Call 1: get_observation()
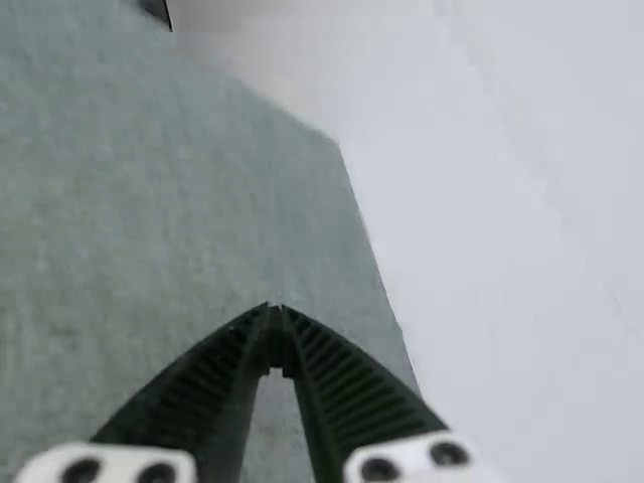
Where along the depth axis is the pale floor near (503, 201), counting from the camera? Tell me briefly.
0.442 m from the camera.

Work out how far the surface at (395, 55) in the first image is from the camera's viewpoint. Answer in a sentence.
The depth is 0.551 m.

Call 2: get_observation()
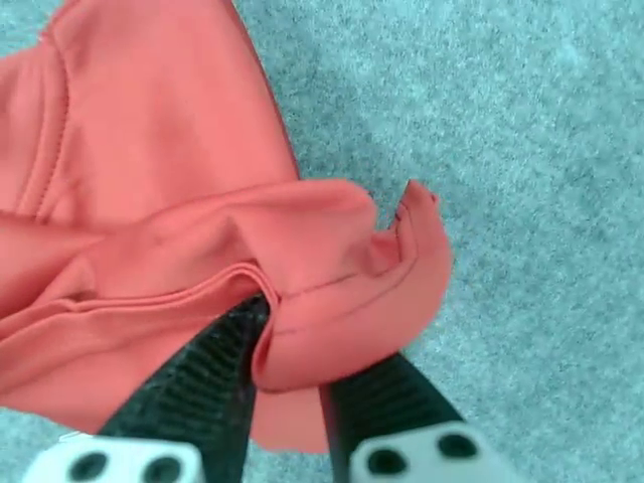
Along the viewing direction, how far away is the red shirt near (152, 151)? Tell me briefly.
Around 0.176 m.

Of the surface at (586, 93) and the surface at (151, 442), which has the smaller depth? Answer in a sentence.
I'd say the surface at (151, 442).

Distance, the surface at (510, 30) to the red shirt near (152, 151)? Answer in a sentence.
It comes to 0.162 m.

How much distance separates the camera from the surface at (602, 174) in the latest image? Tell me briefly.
Roughly 0.221 m.

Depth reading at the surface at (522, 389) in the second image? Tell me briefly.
Somewhere near 0.242 m.

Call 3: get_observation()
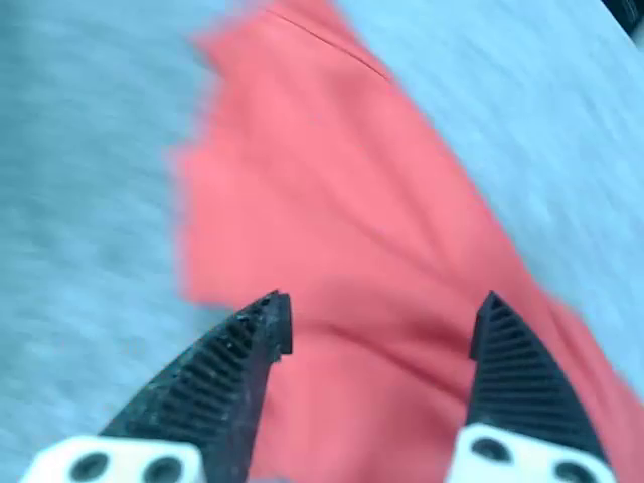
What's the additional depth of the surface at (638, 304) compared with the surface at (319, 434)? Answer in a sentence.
It's 0.034 m deeper.

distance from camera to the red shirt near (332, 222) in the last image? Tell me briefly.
Somewhere near 0.217 m.

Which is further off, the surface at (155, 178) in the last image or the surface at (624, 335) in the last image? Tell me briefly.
Looks like the surface at (624, 335) in the last image.

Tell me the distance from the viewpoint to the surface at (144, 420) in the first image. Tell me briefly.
About 0.084 m from the camera.

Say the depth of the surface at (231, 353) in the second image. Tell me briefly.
0.105 m.

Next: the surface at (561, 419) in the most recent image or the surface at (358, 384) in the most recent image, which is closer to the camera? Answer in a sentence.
The surface at (561, 419) in the most recent image sits closer.

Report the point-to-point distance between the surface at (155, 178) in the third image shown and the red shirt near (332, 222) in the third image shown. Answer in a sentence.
I'd say 0.084 m.

